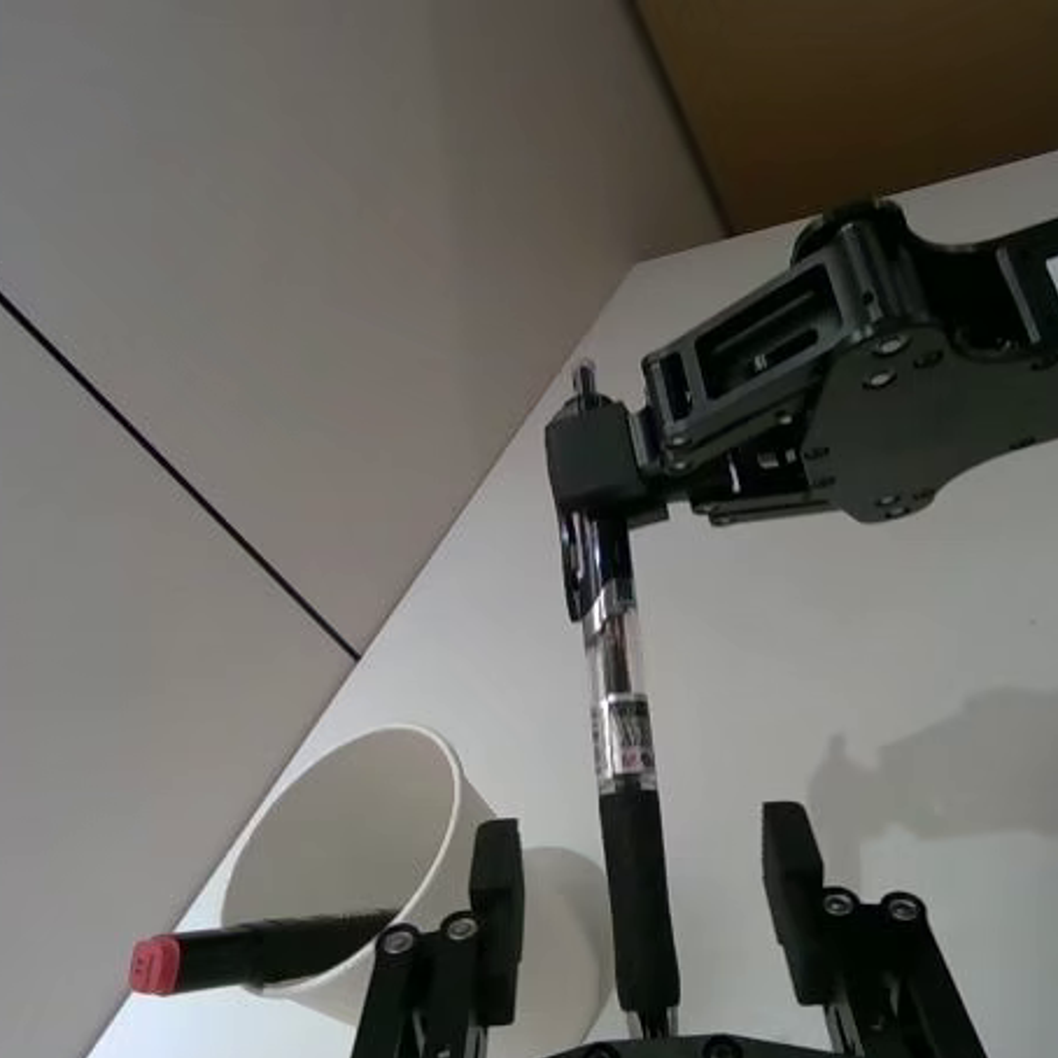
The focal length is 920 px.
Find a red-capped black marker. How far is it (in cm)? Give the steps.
Pixel: (264, 951)
Endpoints: (259, 921), (268, 983)
Apparent span = √((268 − 259)² + (983 − 921)²) = 63 px
Real span ≈ 1.7 cm
Depth = focal length × real span / apparent span = 920 × 1.7 / 63 = 24.8 cm
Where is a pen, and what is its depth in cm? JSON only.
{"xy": [609, 697], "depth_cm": 18.3}
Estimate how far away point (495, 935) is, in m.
0.158
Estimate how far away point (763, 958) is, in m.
0.305
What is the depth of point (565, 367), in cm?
70.6
